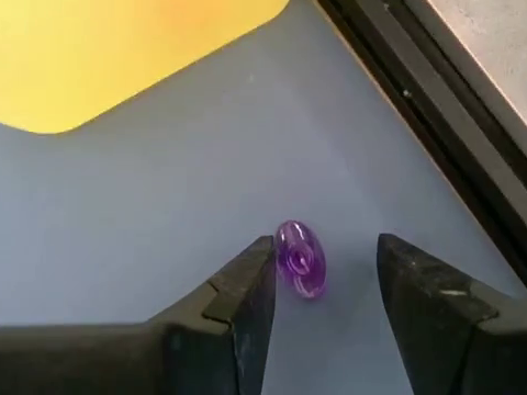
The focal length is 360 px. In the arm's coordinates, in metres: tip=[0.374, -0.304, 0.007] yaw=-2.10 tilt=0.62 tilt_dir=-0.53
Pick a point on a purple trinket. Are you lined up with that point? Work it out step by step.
Purple trinket: at (302, 260)
Going straight down, the gripper lands at: (323, 258)
Error right in the picture: about -0.007 m
Error up in the picture: about 0.000 m
Picture right, in the arm's axes = (cos(yaw), sin(yaw)) = (cos(-2.10), sin(-2.10)) = (-0.505, -0.863)
Picture up, in the arm's axes = (-sin(yaw), cos(yaw)) = (0.863, -0.505)
Move = error right * picture right + error up * picture up = -0.007 * (-0.505, -0.863) + 0.000 * (0.863, -0.505) = (0.004, 0.006) m
New position = tip + move = (0.374, -0.304) + (0.004, 0.006) = (0.378, -0.298) m
Distance to move = sqrt(0.004^2 + 0.006^2) = 0.007 m
Lined up (within 0.02 m)? 0.007 < 0.02, so yes
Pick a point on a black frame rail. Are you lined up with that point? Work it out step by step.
Black frame rail: at (457, 165)
Going straight down, the gripper lands at: (323, 258)
Error right in the picture: about 0.044 m
Error up in the picture: about 0.030 m
Picture right, in the arm's axes = (cos(yaw), sin(yaw)) = (cos(-2.10), sin(-2.10)) = (-0.505, -0.863)
Picture up, in the arm's axes = (-sin(yaw), cos(yaw)) = (0.863, -0.505)
Move = error right * picture right + error up * picture up = 0.044 * (-0.505, -0.863) + 0.030 * (0.863, -0.505) = (0.004, -0.053) m
New position = tip + move = (0.374, -0.304) + (0.004, -0.053) = (0.378, -0.357) m
Distance to move = sqrt(0.004^2 + (-0.053)^2) = 0.053 m
Lined up (within 0.02 m)? 0.053 >= 0.02, so no
